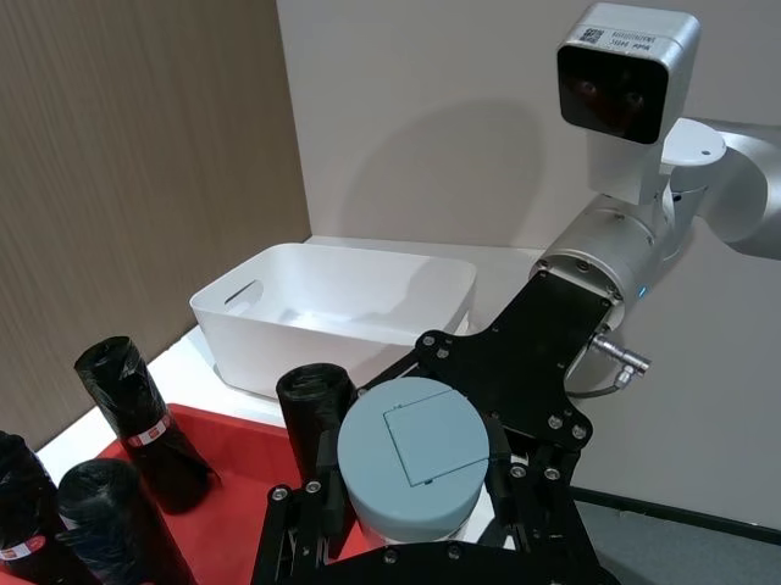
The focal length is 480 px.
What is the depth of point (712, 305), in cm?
87.5
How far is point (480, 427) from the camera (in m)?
0.163
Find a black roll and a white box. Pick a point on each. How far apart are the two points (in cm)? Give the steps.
Black roll: pixel (117, 533), depth ≈ 24.8 cm
White box: pixel (302, 304), depth ≈ 70.9 cm
Gap across the image ≈ 10.4 cm
Depth gap = 70.9 − 24.8 = 46.1 cm
Straight-line distance = √(gap across the image² + depth gap²) = √(10.4² + 46.1²) = 47.3 cm
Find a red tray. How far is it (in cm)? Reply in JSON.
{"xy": [250, 453], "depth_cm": 43.2}
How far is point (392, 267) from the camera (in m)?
0.645
